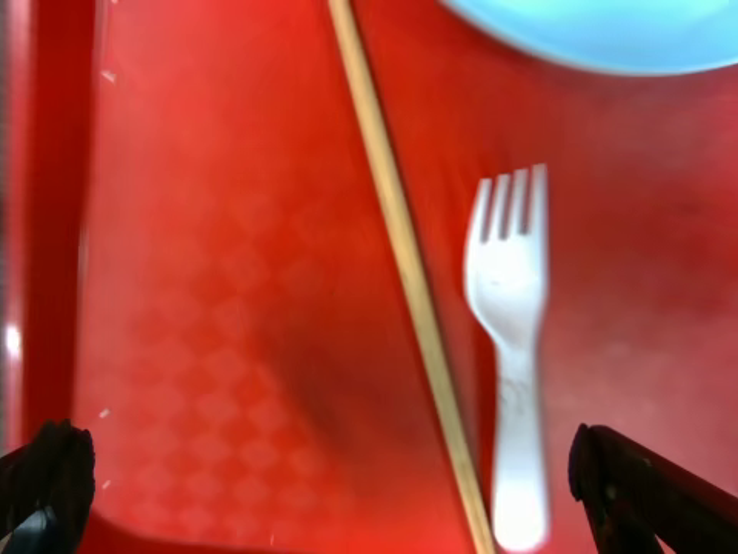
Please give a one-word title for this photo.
Tableware
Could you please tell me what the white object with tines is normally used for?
Picking up and eating food
please estimate depth for the spot at x=240, y=231
Use millimetres. Reply in plain English.
148 millimetres from the camera.
What is the depth value of the wooden chopstick seen at x=400, y=262? Use millimetres. Reply in plain English.
The camera is 156 millimetres from the wooden chopstick seen at x=400, y=262.
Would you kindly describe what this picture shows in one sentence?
A white fork and a thin wooden stick lie on a red surface, with part of a light blue rounded item at the top and dark gripper fingers at the lower corners.
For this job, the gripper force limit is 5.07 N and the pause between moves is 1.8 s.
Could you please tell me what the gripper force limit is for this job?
5.07 N
